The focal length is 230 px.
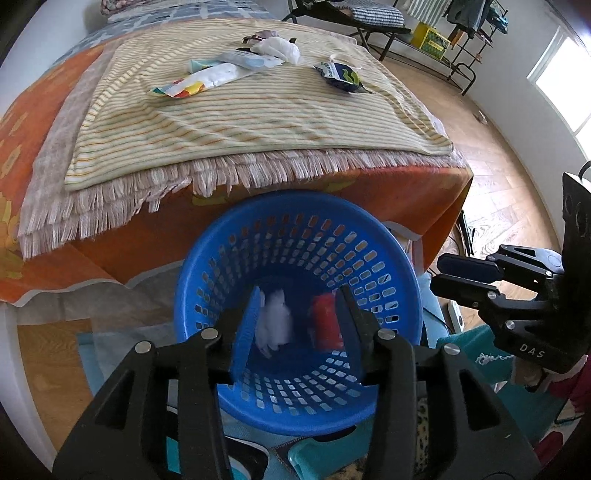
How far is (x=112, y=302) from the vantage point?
33.5cm

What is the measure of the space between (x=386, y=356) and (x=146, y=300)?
0.448 m

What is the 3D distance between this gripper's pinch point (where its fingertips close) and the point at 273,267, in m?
0.274

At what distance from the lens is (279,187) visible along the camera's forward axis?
19.2 cm

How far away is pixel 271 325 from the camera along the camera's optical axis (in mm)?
357

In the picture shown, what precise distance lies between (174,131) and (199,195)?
0.076 meters

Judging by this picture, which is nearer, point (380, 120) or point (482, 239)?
point (380, 120)

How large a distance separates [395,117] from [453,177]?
0.134 meters

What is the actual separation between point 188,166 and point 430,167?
11.24 inches

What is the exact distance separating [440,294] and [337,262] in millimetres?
205

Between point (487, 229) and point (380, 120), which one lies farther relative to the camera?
point (487, 229)

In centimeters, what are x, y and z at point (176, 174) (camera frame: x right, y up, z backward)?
(-9.3, 4.5, -15.4)

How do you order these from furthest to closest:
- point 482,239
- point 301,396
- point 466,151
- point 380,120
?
point 466,151, point 482,239, point 380,120, point 301,396

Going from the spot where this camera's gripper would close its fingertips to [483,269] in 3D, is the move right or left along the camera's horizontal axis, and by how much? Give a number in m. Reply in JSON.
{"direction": "right", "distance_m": 0.140}

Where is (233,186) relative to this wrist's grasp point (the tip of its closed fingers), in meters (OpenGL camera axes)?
(-0.047, 0.070, -0.034)

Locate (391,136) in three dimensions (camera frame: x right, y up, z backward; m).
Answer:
(0.117, 0.120, -0.248)

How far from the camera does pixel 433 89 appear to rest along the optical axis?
4.498 feet

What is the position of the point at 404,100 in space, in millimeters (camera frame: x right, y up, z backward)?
(196, 243, -329)

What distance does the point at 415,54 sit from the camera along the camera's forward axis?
159.7 centimetres

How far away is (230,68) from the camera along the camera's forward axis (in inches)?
8.28

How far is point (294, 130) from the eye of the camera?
7.96 inches

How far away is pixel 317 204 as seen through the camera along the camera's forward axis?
24.6 centimetres

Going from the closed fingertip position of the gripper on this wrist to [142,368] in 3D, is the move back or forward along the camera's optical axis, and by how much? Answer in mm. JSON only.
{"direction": "back", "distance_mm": 78}

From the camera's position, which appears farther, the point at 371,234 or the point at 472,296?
the point at 371,234

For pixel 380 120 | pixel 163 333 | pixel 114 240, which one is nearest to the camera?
pixel 114 240

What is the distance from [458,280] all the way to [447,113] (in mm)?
1709

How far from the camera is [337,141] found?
21.0 centimetres
